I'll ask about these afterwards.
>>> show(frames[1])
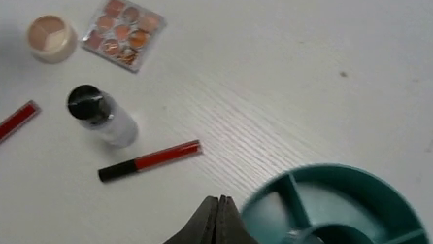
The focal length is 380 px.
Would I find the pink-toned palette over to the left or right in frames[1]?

Left

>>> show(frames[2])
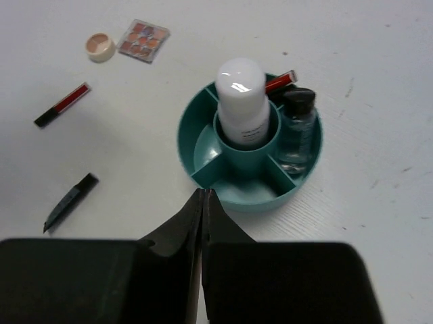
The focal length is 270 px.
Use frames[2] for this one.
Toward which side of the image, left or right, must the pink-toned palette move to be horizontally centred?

Right

